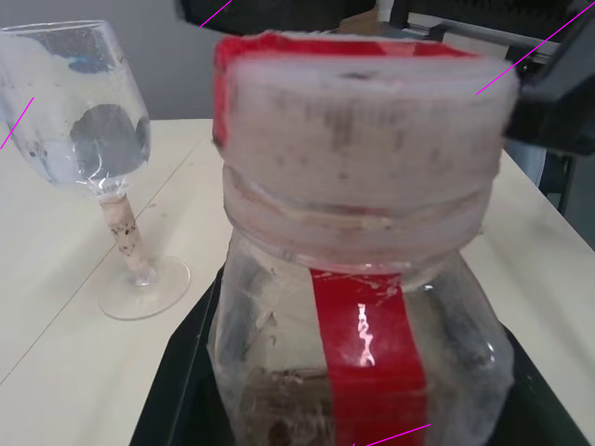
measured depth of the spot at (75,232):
35.0 cm
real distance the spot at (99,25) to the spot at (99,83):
2.7 cm
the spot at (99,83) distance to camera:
19.2 cm
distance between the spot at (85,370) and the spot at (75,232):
17.1 cm
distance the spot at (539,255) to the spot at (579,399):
11.9 cm
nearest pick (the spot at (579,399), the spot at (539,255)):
the spot at (579,399)
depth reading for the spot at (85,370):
22.4 cm
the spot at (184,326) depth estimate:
7.0 cm
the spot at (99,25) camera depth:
18.2 cm
